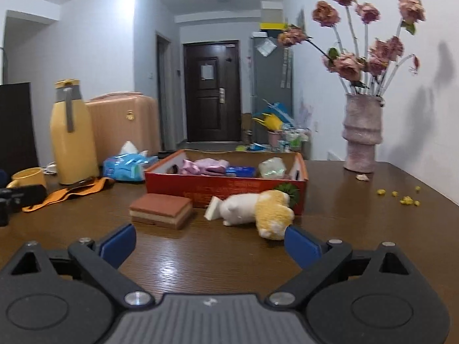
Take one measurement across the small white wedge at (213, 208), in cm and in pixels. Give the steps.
Actual size ≈ 4.3 cm
Edge pixels: (210, 220), (218, 197)
Apparent size = √((218 - 210)² + (220 - 197)²) = 24 px
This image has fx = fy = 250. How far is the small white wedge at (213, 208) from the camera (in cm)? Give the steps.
Distance = focal length × actual size / apparent size = 250 × 4.3 / 24 = 44.8 cm
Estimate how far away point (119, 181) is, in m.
0.66
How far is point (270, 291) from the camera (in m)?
0.26
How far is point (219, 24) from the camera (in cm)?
433.2
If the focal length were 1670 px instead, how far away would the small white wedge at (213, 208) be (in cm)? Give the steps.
Distance = focal length × actual size / apparent size = 1670 × 4.3 / 24 = 299.2 cm
